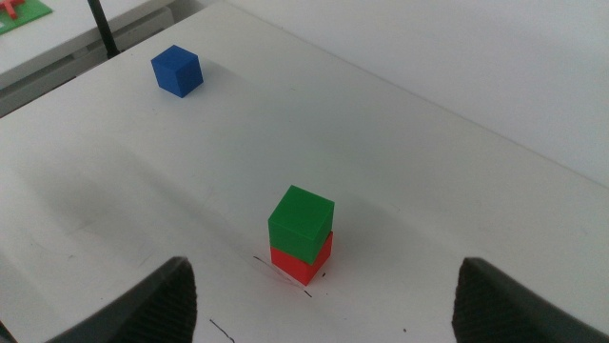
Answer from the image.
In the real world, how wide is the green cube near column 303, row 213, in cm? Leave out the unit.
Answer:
5.7
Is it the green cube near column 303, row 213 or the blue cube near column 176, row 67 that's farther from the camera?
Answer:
blue cube
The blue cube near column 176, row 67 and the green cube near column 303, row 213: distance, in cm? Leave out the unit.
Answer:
34.9
